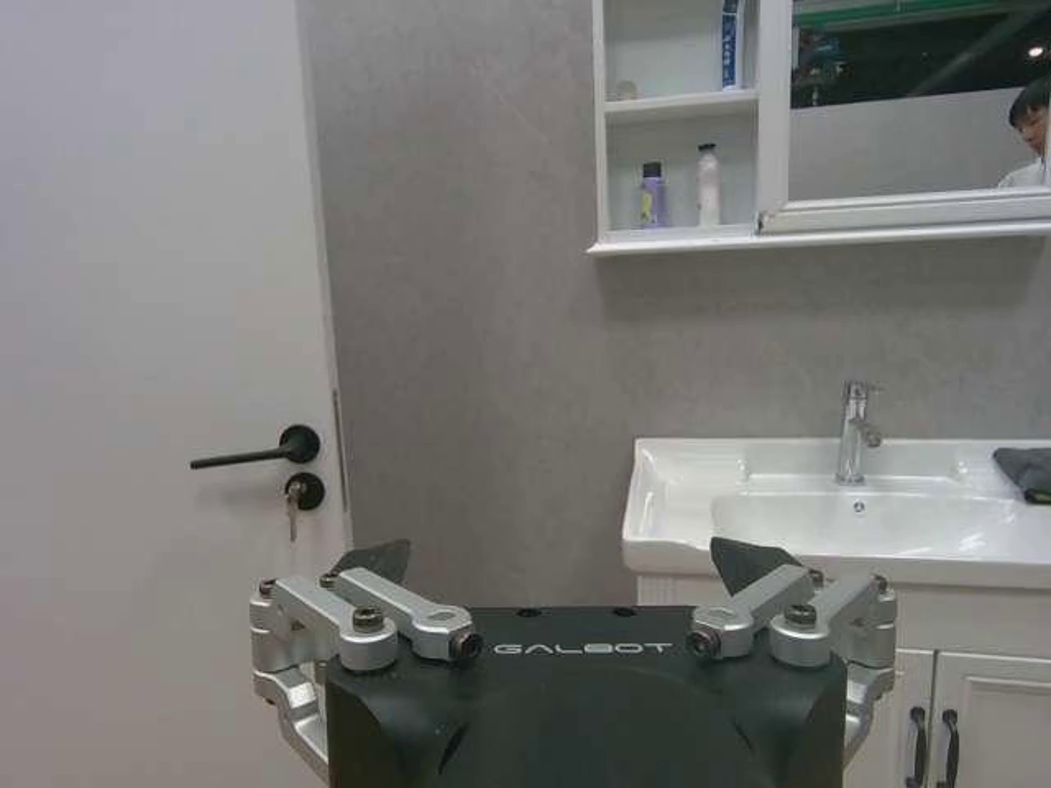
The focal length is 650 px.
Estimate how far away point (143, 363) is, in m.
0.86
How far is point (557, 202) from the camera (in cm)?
128.3
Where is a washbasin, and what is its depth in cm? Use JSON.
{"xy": [936, 517], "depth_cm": 112.3}
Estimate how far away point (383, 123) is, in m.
1.32
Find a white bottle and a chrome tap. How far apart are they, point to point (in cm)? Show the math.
White bottle: pixel (710, 201), depth ≈ 116.6 cm
Chrome tap: pixel (859, 434), depth ≈ 116.8 cm
Difference in the image plane ≈ 50.1 cm
Depth difference = 116.8 - 116.6 = 0.2 cm
Distance = sqrt(difference in the image plane^2 + depth difference^2) = sqrt(50.1^2 + 0.2^2) = 50.1 cm
